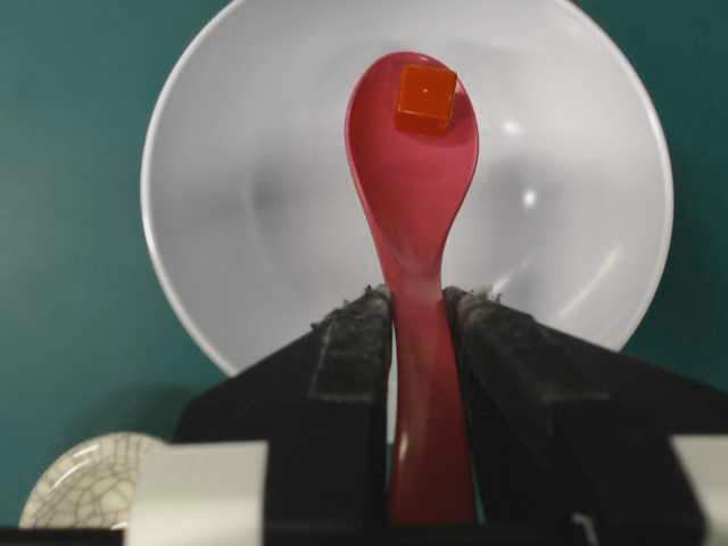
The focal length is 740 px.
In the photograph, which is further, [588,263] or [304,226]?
[304,226]

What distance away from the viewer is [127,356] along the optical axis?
266mm

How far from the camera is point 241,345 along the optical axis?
21.5 cm

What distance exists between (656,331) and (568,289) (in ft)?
0.189

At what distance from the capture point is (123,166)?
0.935 ft

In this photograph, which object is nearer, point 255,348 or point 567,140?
point 255,348

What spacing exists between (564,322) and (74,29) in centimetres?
22.4

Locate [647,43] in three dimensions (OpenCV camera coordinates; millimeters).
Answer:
(120, -100, 307)

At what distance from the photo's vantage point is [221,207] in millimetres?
240

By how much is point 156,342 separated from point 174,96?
9.3 cm

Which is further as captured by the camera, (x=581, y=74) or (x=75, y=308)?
(x=75, y=308)

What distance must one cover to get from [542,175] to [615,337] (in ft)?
0.240

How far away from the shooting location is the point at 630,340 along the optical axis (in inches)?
10.81

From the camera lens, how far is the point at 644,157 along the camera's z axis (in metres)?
0.224

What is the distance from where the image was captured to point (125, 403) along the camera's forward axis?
0.859 feet

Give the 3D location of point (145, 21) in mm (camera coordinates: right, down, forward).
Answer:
(-88, -108, 302)

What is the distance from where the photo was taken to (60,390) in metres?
0.262

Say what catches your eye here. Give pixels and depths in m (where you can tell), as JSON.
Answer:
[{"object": "spoon", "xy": [415, 193]}, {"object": "red block", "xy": [424, 94]}, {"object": "bowl", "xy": [228, 205], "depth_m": 0.244}]
